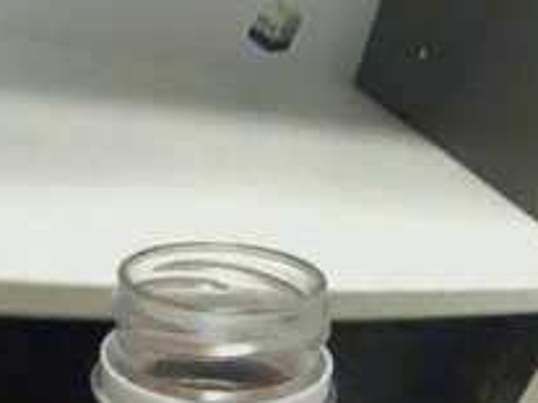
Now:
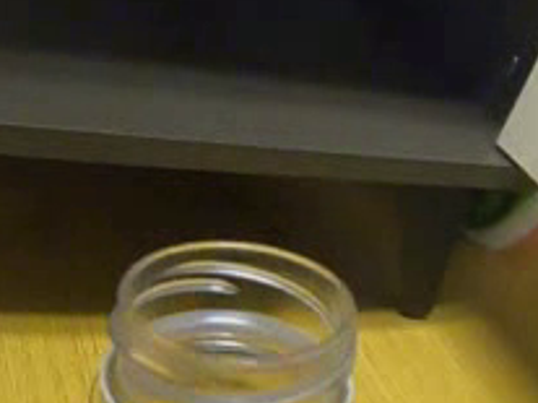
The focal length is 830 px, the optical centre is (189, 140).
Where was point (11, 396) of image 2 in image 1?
out of view
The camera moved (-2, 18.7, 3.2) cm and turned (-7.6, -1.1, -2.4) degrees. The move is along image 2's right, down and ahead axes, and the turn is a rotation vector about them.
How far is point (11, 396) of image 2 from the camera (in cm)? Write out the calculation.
In image 1: out of view, so can't triangulate
Estimated depth ~ 31.4 cm
